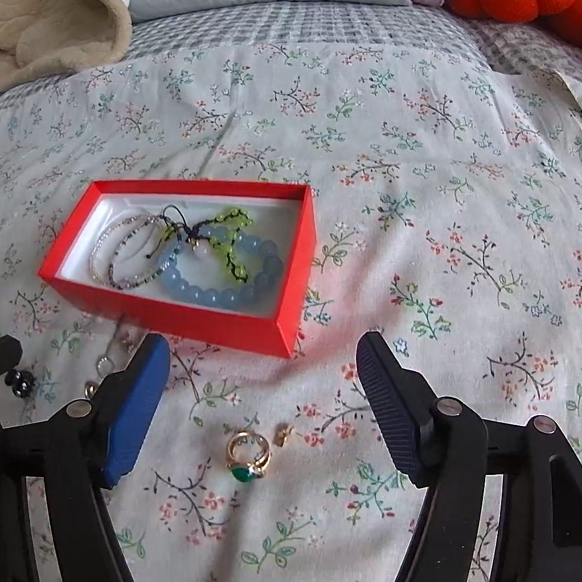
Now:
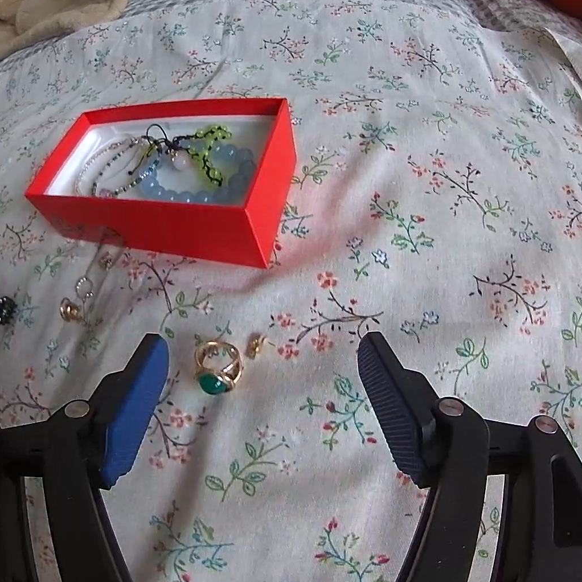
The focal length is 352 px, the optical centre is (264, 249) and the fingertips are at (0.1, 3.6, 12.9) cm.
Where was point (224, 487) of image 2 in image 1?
[258, 561]
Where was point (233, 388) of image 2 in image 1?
[264, 475]
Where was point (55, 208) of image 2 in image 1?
[70, 289]
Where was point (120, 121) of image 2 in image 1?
[133, 193]
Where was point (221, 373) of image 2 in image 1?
[253, 465]
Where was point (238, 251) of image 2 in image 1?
[264, 346]
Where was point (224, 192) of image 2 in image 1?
[250, 291]
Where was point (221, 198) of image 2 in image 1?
[247, 298]
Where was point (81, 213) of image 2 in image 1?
[98, 298]
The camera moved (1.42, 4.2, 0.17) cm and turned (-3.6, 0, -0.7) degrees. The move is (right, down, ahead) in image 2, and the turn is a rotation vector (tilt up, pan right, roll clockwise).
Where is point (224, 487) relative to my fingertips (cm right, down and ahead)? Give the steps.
Match in image 1: (258, 561)
Lens distortion: too large to triangulate
Depth by eye ≈ 14.1 cm
Right of the camera ≈ -2.0 cm
Down from the camera ≈ 11.5 cm
From the fingertips = (right, down, depth) - fingertips = (-2.0, 11.5, 14.1) - (0.1, 3.6, 12.9) = (-2.1, 7.9, 1.2) cm
Between the fingers? no
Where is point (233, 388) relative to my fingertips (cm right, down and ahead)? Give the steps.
Match in image 1: (264, 475)
Lens distortion: too large to triangulate
Depth by eye ≈ 16.9 cm
Right of the camera ≈ -1.6 cm
Down from the camera ≈ 7.1 cm
From the fingertips = (right, down, depth) - fingertips = (-1.6, 7.1, 16.9) - (0.1, 3.6, 12.9) = (-1.7, 3.5, 4.0) cm
Between the fingers? no
